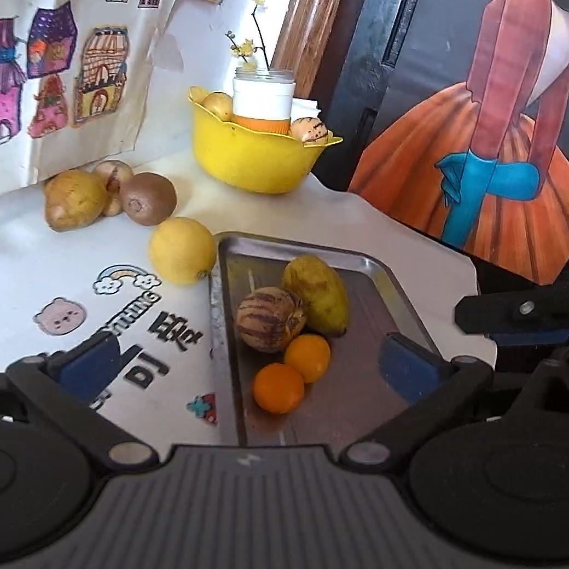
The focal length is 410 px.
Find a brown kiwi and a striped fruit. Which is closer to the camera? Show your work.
Brown kiwi: pixel (149, 199), depth: about 38.0 cm
Striped fruit: pixel (271, 315), depth: about 27.5 cm
Depths: 27.5 < 38.0
Closer to the camera: striped fruit
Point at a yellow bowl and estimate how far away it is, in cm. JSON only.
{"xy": [261, 162], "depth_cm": 49.1}
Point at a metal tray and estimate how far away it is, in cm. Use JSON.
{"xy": [353, 399], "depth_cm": 27.6}
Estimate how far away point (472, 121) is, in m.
0.729
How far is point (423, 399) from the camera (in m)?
0.074
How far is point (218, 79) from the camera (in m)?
0.597
